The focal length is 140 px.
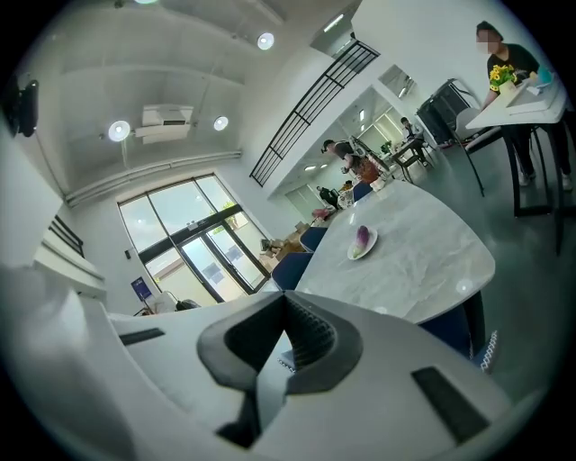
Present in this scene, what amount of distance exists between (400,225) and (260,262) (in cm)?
441.5

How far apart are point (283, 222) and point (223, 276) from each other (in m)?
3.065

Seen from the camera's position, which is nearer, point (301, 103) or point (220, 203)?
point (301, 103)

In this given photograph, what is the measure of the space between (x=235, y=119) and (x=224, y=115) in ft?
1.935

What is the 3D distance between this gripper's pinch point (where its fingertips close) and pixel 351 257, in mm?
454

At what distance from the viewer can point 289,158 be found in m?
4.540

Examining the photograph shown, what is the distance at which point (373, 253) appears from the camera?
419mm

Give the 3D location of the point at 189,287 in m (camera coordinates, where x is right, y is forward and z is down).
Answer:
(-2.507, 2.877, 1.528)

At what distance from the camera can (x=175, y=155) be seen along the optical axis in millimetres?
3447

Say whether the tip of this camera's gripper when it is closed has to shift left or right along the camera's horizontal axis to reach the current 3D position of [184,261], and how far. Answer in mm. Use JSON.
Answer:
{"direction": "left", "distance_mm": 2726}

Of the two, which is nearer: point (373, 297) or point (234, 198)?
point (373, 297)

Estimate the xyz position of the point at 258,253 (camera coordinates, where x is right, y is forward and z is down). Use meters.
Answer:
(-1.005, 4.652, 0.890)

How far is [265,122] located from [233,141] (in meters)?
1.747

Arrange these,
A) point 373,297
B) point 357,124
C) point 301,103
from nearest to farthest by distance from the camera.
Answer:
point 373,297
point 301,103
point 357,124

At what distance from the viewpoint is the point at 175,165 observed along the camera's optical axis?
3.363 metres

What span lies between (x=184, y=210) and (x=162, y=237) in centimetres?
110.4

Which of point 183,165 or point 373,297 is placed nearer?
point 373,297

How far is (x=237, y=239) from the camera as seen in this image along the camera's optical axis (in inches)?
169.94

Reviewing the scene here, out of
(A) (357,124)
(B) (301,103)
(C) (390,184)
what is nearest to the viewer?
(C) (390,184)

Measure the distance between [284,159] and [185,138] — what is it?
373.6 cm

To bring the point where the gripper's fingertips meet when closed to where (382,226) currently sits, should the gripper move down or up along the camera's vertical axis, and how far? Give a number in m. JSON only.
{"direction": "up", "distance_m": 0.060}

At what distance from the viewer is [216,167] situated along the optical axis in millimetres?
4767

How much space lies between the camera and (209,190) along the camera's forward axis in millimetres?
4604

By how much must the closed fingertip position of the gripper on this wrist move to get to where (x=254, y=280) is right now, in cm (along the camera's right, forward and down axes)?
(-104.1, 396.4, 160.3)

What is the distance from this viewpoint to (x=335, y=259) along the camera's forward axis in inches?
23.44

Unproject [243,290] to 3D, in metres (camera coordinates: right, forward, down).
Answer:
(-1.296, 3.699, 1.837)

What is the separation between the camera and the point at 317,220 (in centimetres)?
657.9
